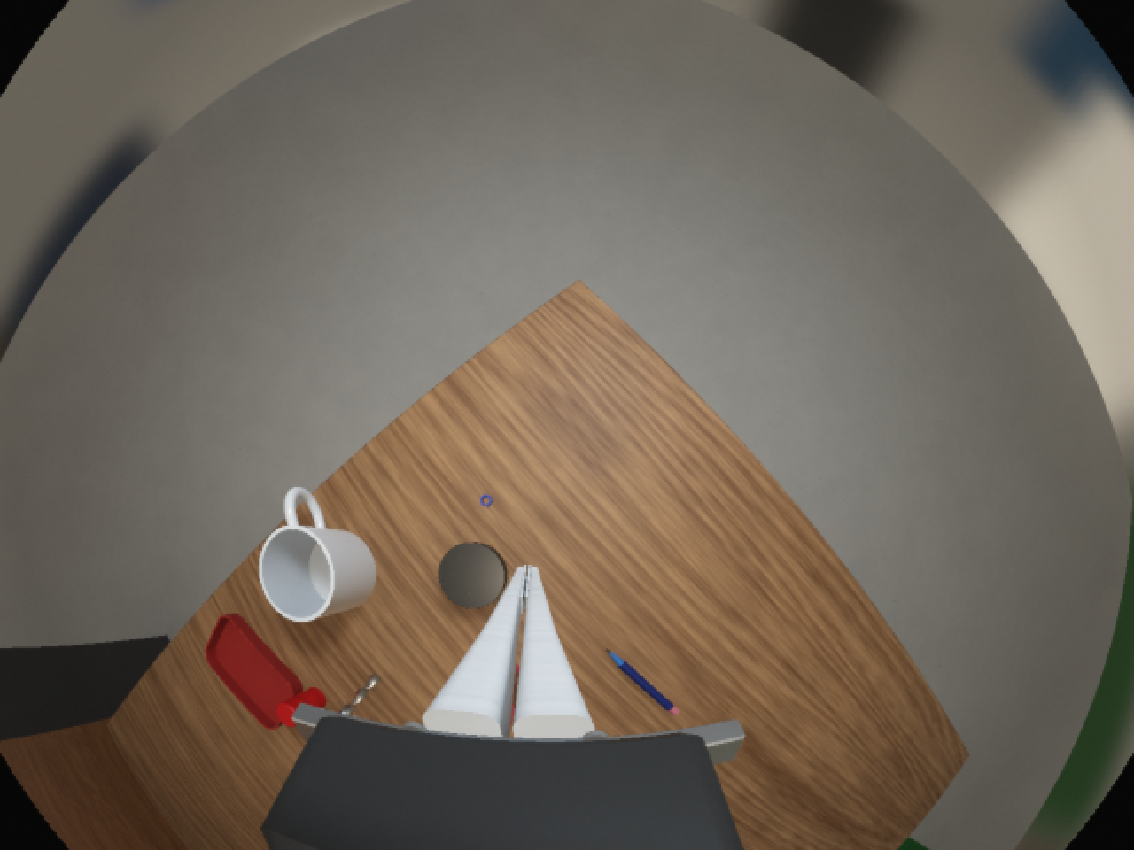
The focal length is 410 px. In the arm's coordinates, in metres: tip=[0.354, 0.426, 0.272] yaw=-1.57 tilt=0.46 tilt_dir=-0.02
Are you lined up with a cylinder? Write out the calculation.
Cylinder: pixel (472, 574)
Spot straight below the gripper: (540, 554)
Offset right in the picture ≈ -0.054 m
Offset up in the picture ≈ -0.017 m
Picture right, in the arm's axes = (cos(yaw), sin(yaw)) = (cos(-1.57), sin(-1.57)) = (0.001, -1.000)
Picture up, in the arm's axes = (-sin(yaw), cos(yaw)) = (1.000, 0.001)
Move = offset right × picture right + offset up × picture up = -0.054 × (0.001, -1.000) + (-0.017) × (1.000, 0.001) = (-0.017, 0.054) m
Goal = tip + move = (0.354, 0.426) + (-0.017, 0.054) = (0.337, 0.480) m
Length of the move = √((-0.017)² + 0.054²) = 0.057 m
Lined up (within 0.02 m)? 0.057 ≥ 0.02, so no
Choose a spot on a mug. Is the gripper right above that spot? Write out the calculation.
Mug: pixel (307, 565)
Spot straight below the gripper: (540, 554)
Offset right in the picture ≈ -0.219 m
Offset up in the picture ≈ -0.026 m
Picture right, in the arm's axes = (cos(yaw), sin(yaw)) = (cos(-1.57), sin(-1.57)) = (0.001, -1.000)
Picture up, in the arm's axes = (-sin(yaw), cos(yaw)) = (1.000, 0.001)
Move = offset right × picture right + offset up × picture up = -0.219 × (0.001, -1.000) + (-0.026) × (1.000, 0.001) = (-0.026, 0.219) m
Goal = tip + move = (0.354, 0.426) + (-0.026, 0.219) = (0.328, 0.645) m
Length of the move = √((-0.026)² + 0.219²) = 0.221 m
Lined up (within 0.02 m)? 0.221 ≥ 0.02, so no
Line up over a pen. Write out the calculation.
Pen: pixel (644, 684)
Spot straight below the gripper: (540, 554)
Offset right in the picture ≈ 0.087 m
Offset up in the picture ≈ -0.118 m
Picture right, in the arm's axes = (cos(yaw), sin(yaw)) = (cos(-1.57), sin(-1.57)) = (0.001, -1.000)
Picture up, in the arm's axes = (-sin(yaw), cos(yaw)) = (1.000, 0.001)
Move = offset right × picture right + offset up × picture up = 0.087 × (0.001, -1.000) + (-0.118) × (1.000, 0.001) = (-0.118, -0.087) m
Goal = tip + move = (0.354, 0.426) + (-0.118, -0.087) = (0.236, 0.339) m
Length of the move = √((-0.118)² + (-0.087)²) = 0.147 m
Lined up to begin with (within 0.02 m)? 0.147 ≥ 0.02, so no
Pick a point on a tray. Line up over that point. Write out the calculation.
Tray: pixel (250, 670)
Spot straight below the gripper: (540, 554)
Offset right in the picture ≈ -0.304 m
Offset up in the picture ≈ -0.152 m
Picture right, in the arm's axes = (cos(yaw), sin(yaw)) = (cos(-1.57), sin(-1.57)) = (0.001, -1.000)
Picture up, in the arm's axes = (-sin(yaw), cos(yaw)) = (1.000, 0.001)
Move = offset right × picture right + offset up × picture up = -0.304 × (0.001, -1.000) + (-0.152) × (1.000, 0.001) = (-0.152, 0.304) m
Goal = tip + move = (0.354, 0.426) + (-0.152, 0.304) = (0.202, 0.730) m
Length of the move = √((-0.152)² + 0.304²) = 0.340 m
Lined up to begin with (within 0.02 m)? 0.340 ≥ 0.02, so no
